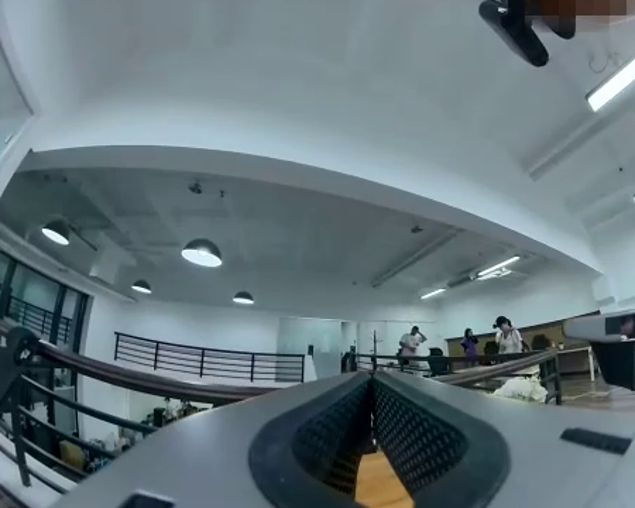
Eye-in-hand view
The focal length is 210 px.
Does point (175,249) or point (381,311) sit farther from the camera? point (381,311)
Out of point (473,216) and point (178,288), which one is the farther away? point (178,288)
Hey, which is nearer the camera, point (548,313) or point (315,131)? point (315,131)
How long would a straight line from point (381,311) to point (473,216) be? 6.10 metres
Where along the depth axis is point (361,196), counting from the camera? 1.41 metres
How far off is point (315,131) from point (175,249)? 5.65 metres
